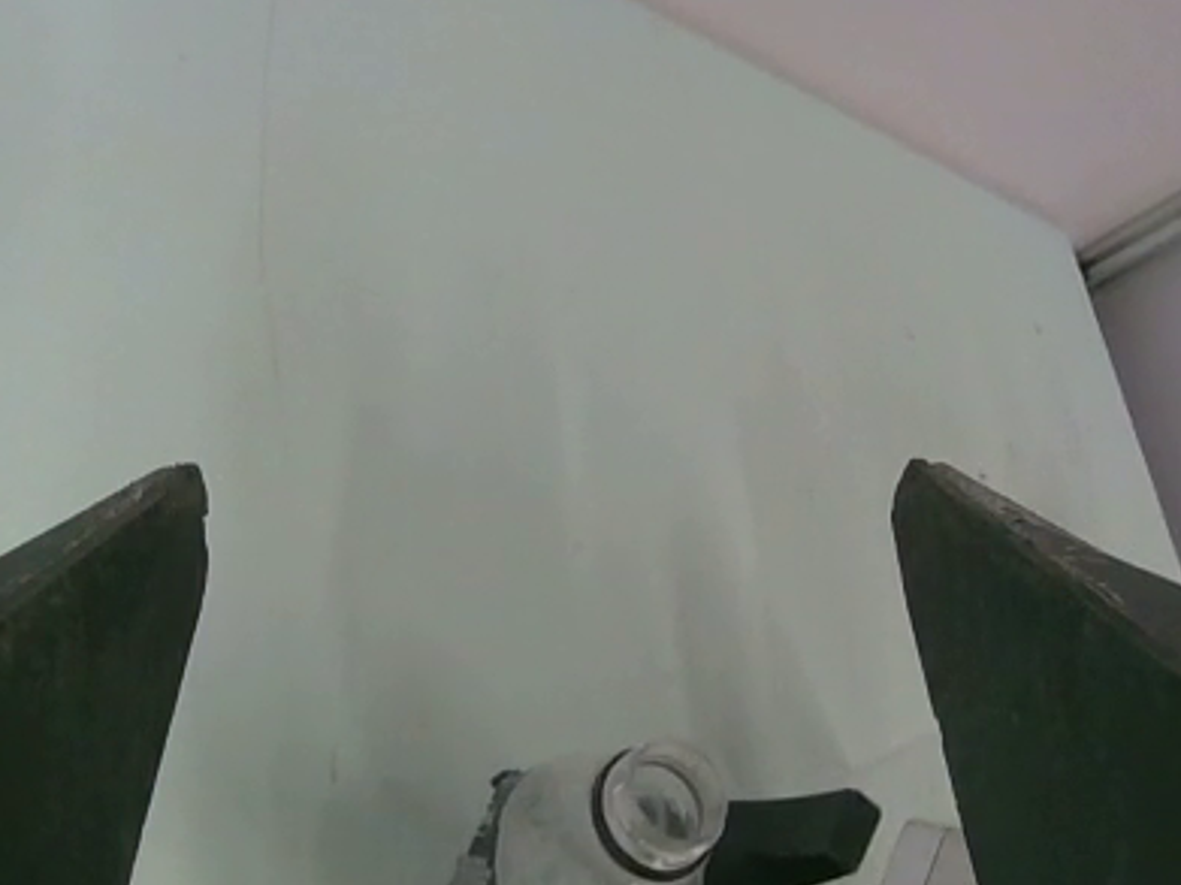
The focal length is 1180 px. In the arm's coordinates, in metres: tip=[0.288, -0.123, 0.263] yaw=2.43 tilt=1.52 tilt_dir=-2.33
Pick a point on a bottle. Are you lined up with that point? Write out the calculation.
Bottle: pixel (575, 883)
Where the gripper would land, going straight down: (14, 874)
Error right in the picture ~ 0.099 m
Error up in the picture ~ -0.011 m
Picture right, in the arm's axes = (cos(yaw), sin(yaw)) = (cos(2.43), sin(2.43)) = (-0.757, 0.653)
Picture up, in the arm's axes = (-sin(yaw), cos(yaw)) = (-0.653, -0.757)
Move = error right * picture right + error up * picture up = 0.099 * (-0.757, 0.653) + (-0.011) * (-0.653, -0.757) = (-0.068, 0.073) m
Goal = tip + move = (0.288, -0.123) + (-0.068, 0.073) = (0.220, -0.050) m
Length of the move = sqrt((-0.068)**2 + 0.073**2) = 0.100 m
Lined up (within 0.02 m)? 0.100 >= 0.02, so no
